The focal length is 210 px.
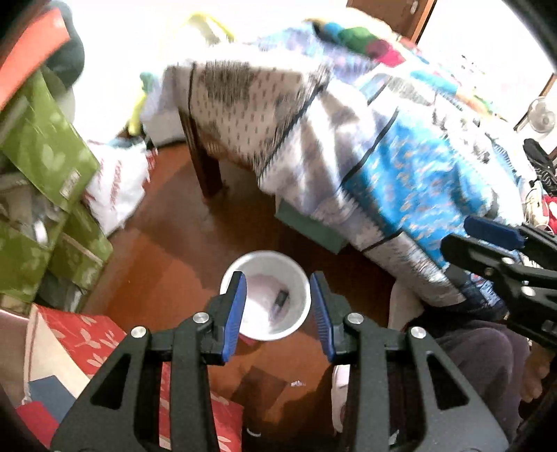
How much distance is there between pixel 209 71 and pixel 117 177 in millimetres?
481

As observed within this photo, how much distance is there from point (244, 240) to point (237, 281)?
53.1cm

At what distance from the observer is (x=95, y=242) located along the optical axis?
470mm

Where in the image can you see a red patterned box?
(87,341)

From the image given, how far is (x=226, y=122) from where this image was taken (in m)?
0.310

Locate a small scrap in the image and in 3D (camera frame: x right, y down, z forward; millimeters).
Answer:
(298, 383), at (54, 448, 476)

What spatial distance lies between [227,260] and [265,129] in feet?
1.386

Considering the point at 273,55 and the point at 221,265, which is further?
the point at 221,265

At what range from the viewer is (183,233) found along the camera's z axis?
61.8 cm

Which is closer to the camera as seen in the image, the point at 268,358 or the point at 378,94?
the point at 378,94

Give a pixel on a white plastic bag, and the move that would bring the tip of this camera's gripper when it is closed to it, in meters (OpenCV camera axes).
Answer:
(118,181), offset (-0.498, -0.168, 0.389)

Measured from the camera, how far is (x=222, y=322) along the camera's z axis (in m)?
0.074

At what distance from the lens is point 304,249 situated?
2.114 ft

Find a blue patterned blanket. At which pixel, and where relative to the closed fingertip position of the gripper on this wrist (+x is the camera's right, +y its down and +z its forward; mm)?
[400,156], offset (176, -132, 131)

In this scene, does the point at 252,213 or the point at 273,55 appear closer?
the point at 273,55

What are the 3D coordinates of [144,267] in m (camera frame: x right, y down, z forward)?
(-0.413, 0.133, 0.555)

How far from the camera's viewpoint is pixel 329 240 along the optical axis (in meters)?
0.611

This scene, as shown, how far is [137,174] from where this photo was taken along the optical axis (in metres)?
0.586

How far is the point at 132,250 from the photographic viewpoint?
0.568 m

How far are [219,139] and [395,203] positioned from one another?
0.299 m

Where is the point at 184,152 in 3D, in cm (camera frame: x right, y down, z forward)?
(-37.1, -28.1, 74.8)

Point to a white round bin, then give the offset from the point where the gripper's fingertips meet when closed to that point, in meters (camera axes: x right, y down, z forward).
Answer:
(296, 275), offset (0.037, 0.073, 0.312)
